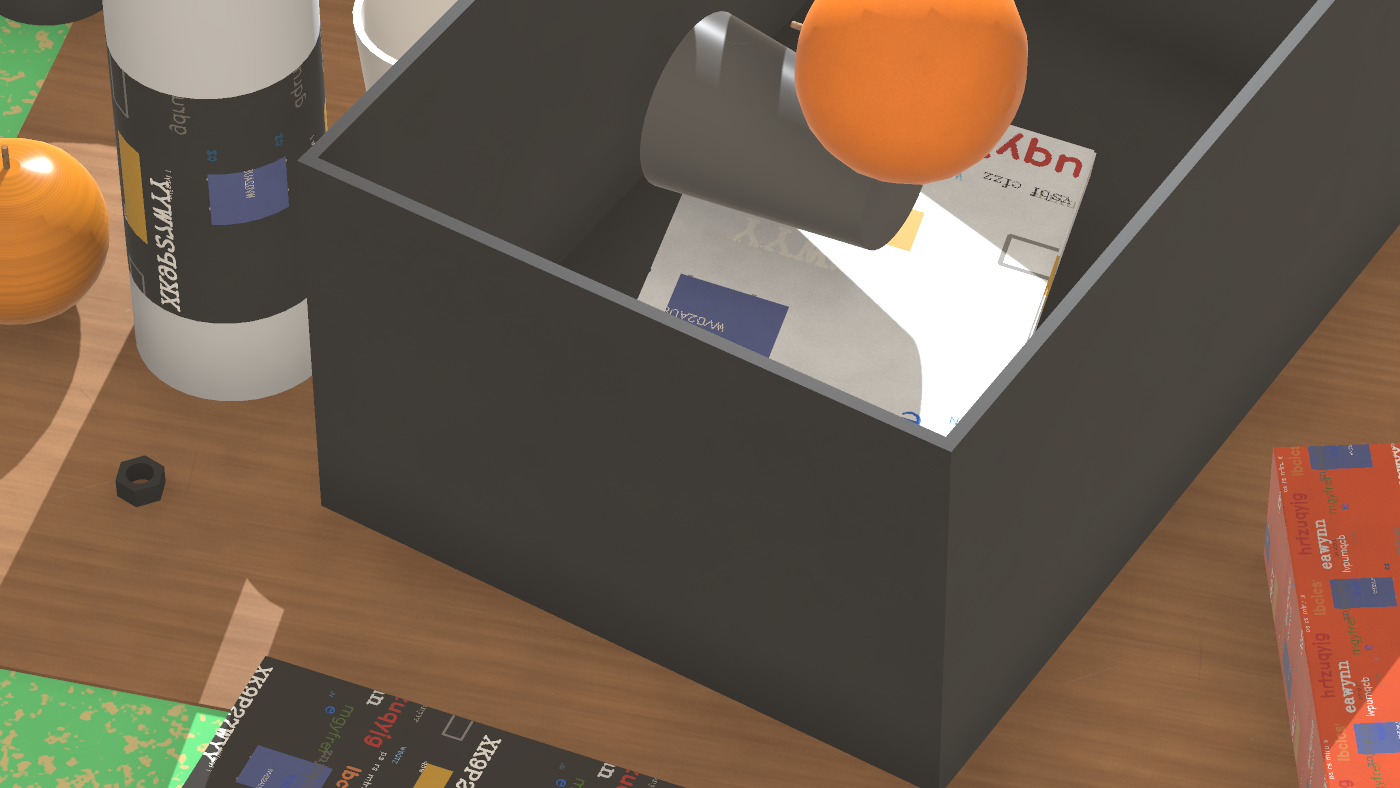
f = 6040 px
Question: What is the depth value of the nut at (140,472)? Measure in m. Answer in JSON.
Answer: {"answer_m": 2.19}

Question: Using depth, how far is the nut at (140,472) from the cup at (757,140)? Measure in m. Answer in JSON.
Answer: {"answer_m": 0.26}

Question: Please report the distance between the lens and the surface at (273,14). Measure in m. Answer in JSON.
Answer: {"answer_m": 2.10}

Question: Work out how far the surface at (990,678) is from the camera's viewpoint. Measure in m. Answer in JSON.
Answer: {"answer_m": 2.08}

